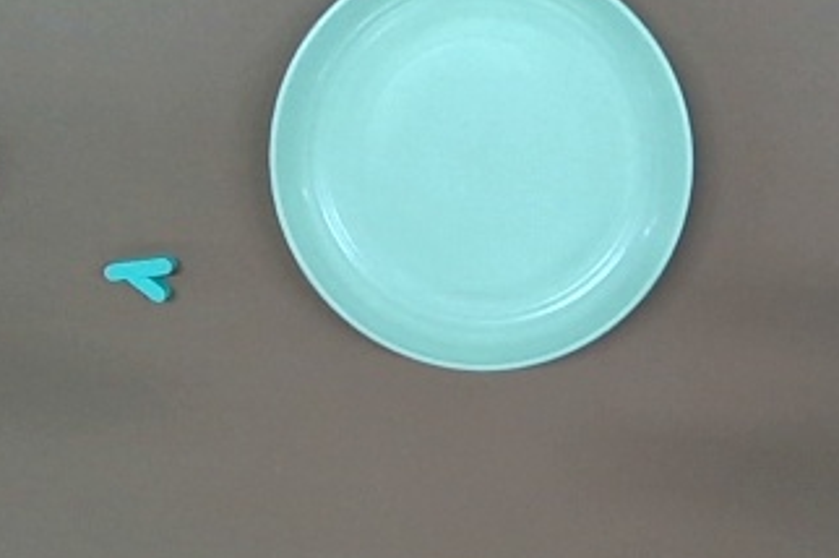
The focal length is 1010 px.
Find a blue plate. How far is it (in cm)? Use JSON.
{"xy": [483, 144], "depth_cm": 49.1}
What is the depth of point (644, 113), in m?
0.479
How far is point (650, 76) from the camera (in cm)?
46.8
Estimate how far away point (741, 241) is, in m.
0.507
